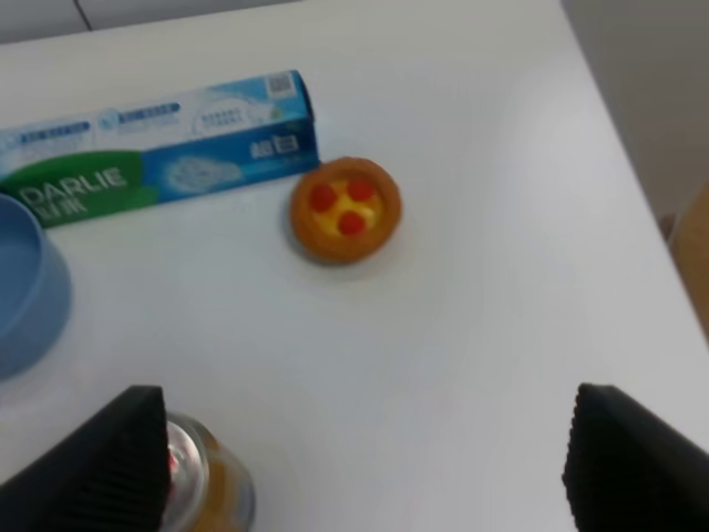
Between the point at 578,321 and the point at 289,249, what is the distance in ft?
0.620

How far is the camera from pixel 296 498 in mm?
370

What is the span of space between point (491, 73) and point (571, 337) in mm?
225

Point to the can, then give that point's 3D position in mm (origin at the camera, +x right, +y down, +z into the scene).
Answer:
(212,488), at (-65, 99, 304)

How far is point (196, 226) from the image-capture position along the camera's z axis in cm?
45.9

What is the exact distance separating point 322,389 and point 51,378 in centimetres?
16.4

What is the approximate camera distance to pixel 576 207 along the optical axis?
18.03 inches

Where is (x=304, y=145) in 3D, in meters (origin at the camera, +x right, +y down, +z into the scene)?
(-0.035, -0.081, 0.452)

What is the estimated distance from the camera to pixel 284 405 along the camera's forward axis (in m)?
0.396

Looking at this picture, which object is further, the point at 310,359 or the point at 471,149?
the point at 471,149

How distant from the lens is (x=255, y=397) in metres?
0.399

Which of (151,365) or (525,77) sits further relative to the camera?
(525,77)

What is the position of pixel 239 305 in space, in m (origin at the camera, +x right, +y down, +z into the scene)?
(-0.074, 0.024, 0.429)

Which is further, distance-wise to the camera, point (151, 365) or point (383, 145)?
point (383, 145)

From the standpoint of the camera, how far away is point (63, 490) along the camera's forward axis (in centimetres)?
8.4

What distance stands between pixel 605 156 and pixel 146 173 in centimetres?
31.4

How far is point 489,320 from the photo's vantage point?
41.8cm

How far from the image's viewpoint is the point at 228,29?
55.7 cm
